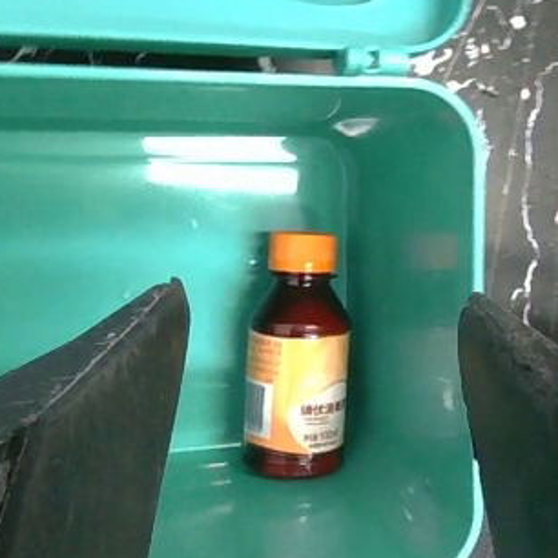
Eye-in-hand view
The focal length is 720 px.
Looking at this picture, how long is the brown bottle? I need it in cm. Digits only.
9.8
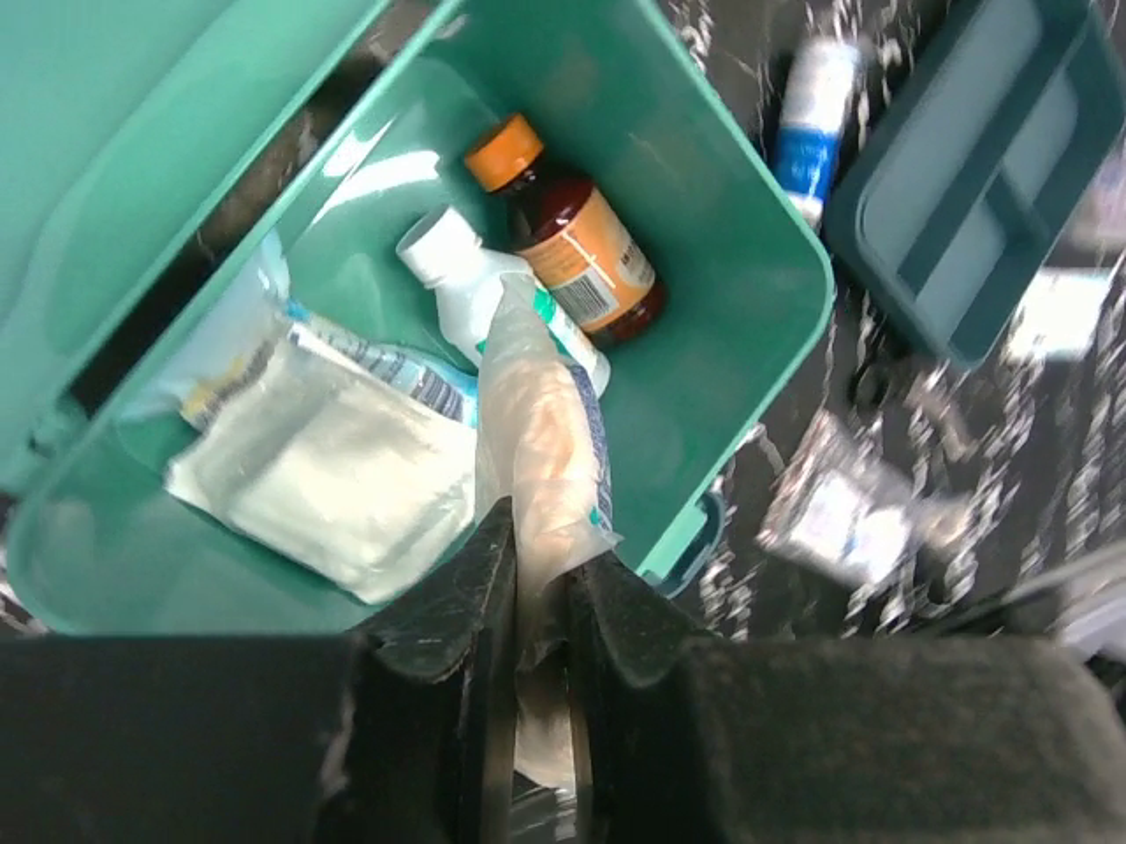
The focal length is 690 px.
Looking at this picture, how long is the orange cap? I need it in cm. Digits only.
2.9
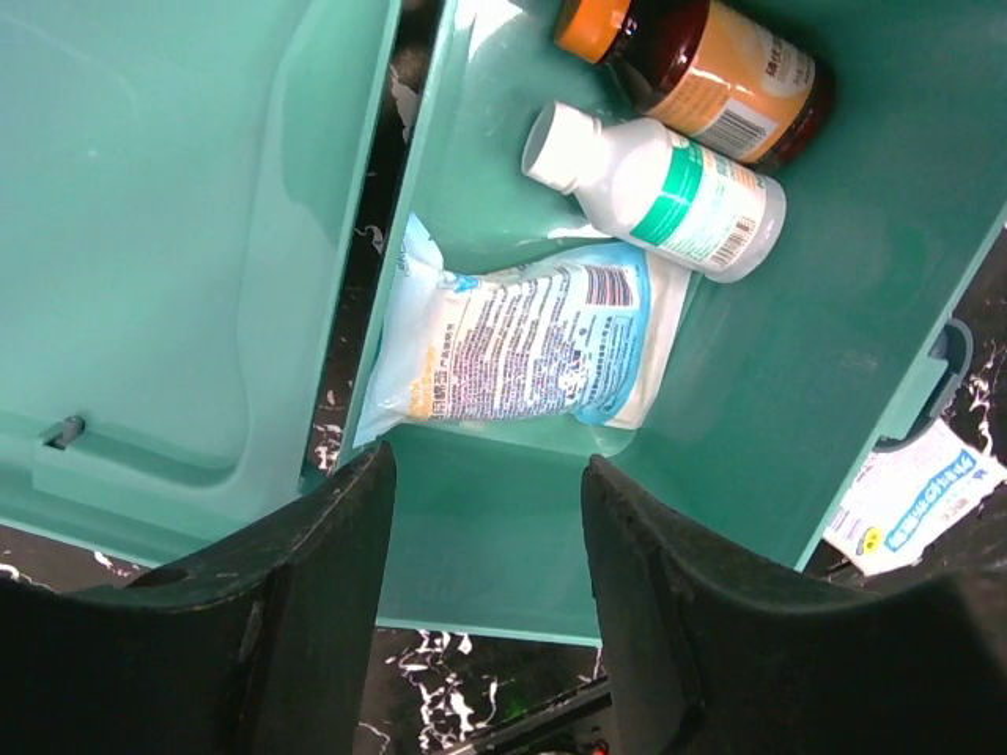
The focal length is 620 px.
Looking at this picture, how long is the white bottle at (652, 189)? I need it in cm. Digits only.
10.2
